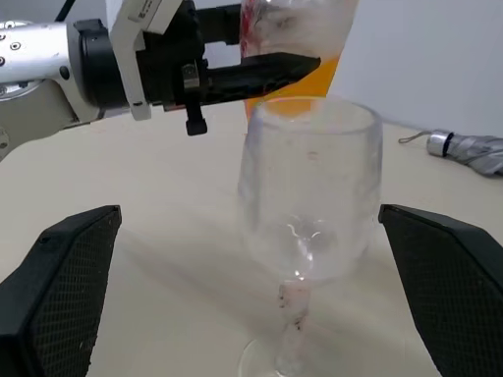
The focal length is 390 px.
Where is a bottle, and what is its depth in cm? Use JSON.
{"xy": [300, 14], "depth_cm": 19.6}
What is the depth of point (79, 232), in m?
0.079
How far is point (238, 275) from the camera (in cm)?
33.3
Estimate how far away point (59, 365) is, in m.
0.066
